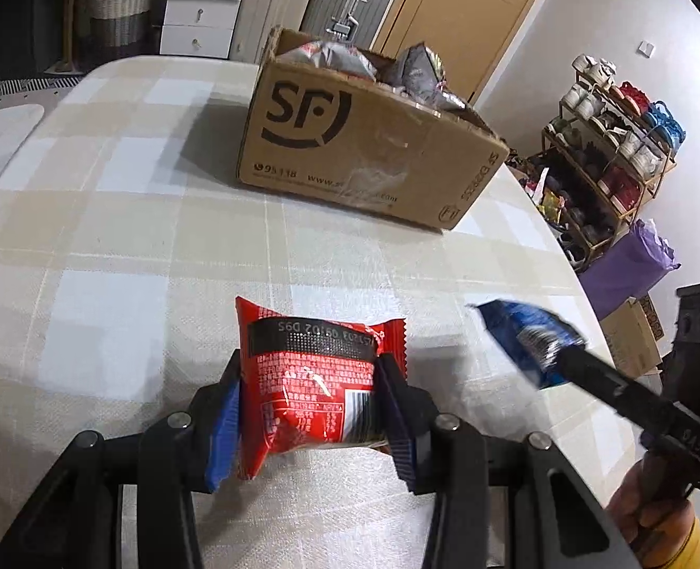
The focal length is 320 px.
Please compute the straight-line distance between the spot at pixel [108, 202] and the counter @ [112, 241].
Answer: 1.5 in.
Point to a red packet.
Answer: [313, 393]
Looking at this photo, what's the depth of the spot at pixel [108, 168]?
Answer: 7.5 in.
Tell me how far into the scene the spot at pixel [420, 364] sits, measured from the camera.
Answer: 8.3 in.
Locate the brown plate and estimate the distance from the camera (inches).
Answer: Can't see any brown plate.
